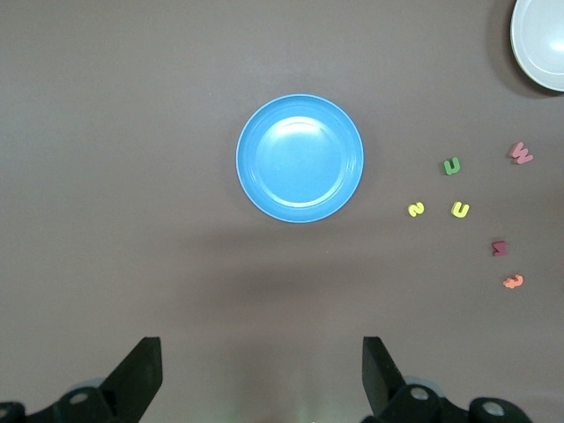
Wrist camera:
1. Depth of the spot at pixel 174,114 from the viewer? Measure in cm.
53.7 cm
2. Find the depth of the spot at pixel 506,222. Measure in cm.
57.4 cm
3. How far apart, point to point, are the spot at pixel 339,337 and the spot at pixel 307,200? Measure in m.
0.259 m
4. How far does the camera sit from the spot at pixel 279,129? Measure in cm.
53.6 cm
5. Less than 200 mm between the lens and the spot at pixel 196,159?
no
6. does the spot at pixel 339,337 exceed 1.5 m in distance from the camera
no
